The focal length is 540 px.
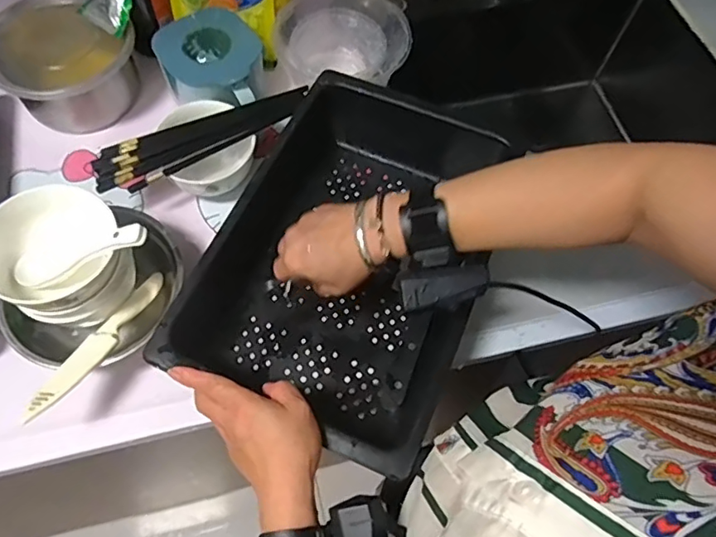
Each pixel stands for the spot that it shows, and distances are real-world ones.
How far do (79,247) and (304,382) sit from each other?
24.6 cm

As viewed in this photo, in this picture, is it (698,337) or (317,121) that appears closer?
(698,337)

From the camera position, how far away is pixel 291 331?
559 mm

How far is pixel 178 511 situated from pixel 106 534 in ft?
0.521

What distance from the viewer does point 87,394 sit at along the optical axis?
0.514 meters

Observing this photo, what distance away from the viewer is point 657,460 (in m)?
0.212

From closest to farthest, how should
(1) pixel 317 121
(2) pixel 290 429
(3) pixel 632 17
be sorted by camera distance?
(2) pixel 290 429 < (1) pixel 317 121 < (3) pixel 632 17

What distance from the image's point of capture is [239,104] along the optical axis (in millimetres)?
606

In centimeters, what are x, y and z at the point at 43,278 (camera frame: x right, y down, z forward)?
(-28.5, 0.9, 48.3)

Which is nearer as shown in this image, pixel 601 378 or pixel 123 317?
pixel 601 378

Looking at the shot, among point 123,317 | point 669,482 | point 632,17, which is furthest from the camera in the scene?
point 632,17

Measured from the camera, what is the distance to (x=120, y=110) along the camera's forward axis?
2.170 feet

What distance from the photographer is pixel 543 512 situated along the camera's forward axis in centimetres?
22.2

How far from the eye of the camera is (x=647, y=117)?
0.893 metres

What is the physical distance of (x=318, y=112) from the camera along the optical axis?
2.137ft

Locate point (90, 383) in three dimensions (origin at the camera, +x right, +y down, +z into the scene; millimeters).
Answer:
(-259, 111, 518)

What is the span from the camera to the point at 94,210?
492 millimetres

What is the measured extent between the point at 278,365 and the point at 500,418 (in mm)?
246

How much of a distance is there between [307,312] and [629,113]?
70.5 centimetres

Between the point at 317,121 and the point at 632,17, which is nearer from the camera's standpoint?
the point at 317,121

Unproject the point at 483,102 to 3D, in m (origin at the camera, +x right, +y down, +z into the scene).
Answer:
(0.215, -0.286, 0.942)

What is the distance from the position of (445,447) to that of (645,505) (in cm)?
17.0

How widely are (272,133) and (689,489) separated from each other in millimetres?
572
